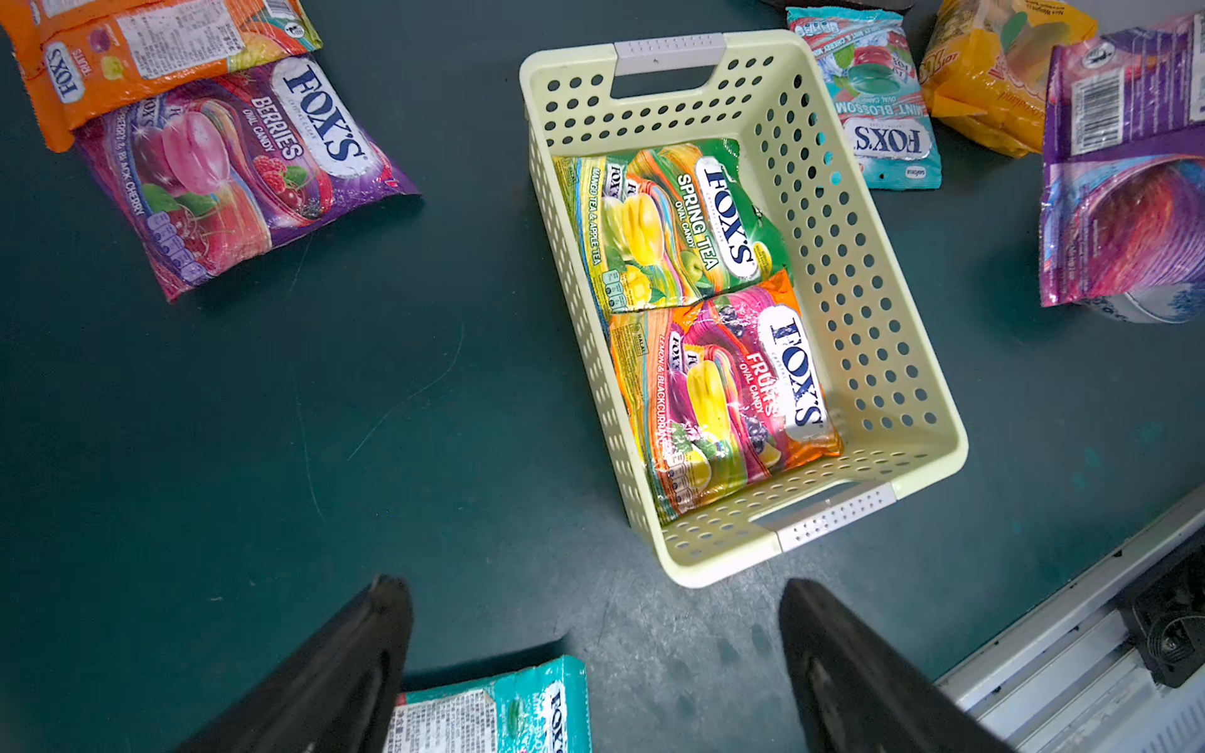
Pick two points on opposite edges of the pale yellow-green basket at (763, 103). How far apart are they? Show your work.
Real size ≈ 29.6 cm
Edges: (624, 42), (820, 534)
Size in pixels = √((820 − 624)² + (534 − 42)²) = 530 px
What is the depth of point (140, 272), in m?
0.259
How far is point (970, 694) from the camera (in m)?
0.313
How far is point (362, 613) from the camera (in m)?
0.082
